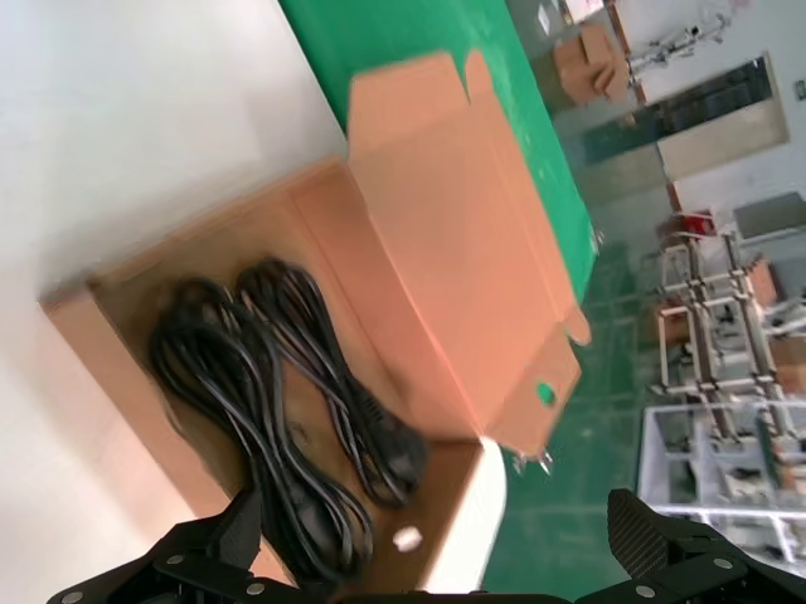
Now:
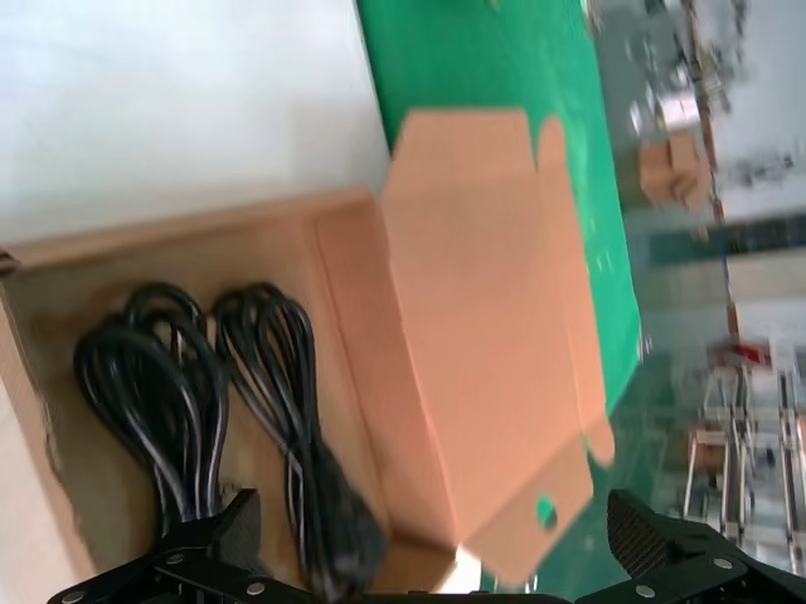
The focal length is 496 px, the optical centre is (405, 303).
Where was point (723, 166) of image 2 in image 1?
[636, 49]
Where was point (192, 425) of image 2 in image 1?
[256, 382]
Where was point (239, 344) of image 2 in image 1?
[268, 312]
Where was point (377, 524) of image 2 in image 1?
[415, 431]
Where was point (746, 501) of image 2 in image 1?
[715, 357]
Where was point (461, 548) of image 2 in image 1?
[484, 437]
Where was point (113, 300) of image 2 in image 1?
[158, 299]
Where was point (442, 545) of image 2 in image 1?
[468, 439]
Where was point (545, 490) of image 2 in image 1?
[541, 376]
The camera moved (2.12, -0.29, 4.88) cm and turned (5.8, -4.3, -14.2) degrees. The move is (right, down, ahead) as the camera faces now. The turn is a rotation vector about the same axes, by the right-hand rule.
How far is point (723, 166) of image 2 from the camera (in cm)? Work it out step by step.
Match in image 1: (636, 49)
Lens distortion: small
Corrected for the turn = (636, 49) rotated by (-5.8, 4.3, 14.2) degrees = (723, 168)
Parallax in y = 168 − 166 = 2 px, too small to triangulate
Depth ≈ 565.3 cm
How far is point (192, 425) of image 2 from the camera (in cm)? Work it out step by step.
Match in image 1: (256, 382)
Lens distortion: small
Corrected for the turn = (256, 382) rotated by (-5.8, 4.3, 14.2) degrees = (272, 397)
Parallax in x = 272 − 192 = 80 px
Pixels from centre = 272 − 405 = -133 px
Depth = (focal length × move right − pixels from centre × move ahead) / parallax = (496 × 2.12 − (-133) × 4.88) / 80 = (1051.52 − (-649.04)) / 80 = 1700.56 / 80 = 21.3 cm
